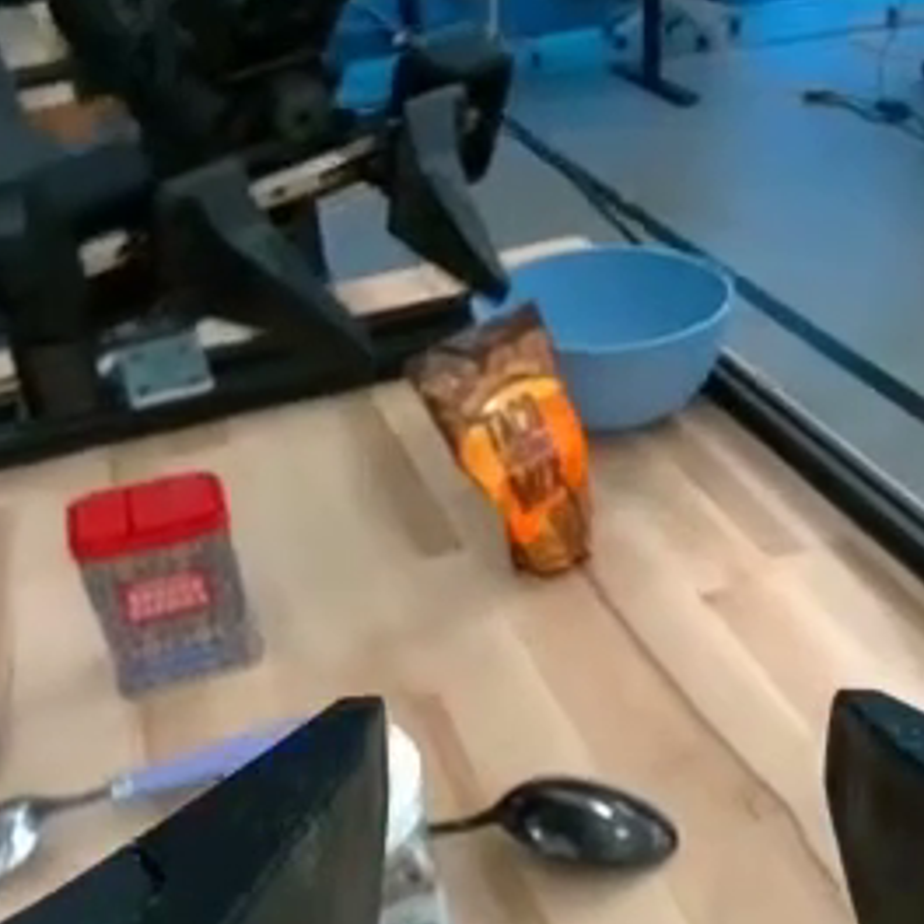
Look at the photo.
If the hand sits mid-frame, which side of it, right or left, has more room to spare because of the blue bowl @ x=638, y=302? left
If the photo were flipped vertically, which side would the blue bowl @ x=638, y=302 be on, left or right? right
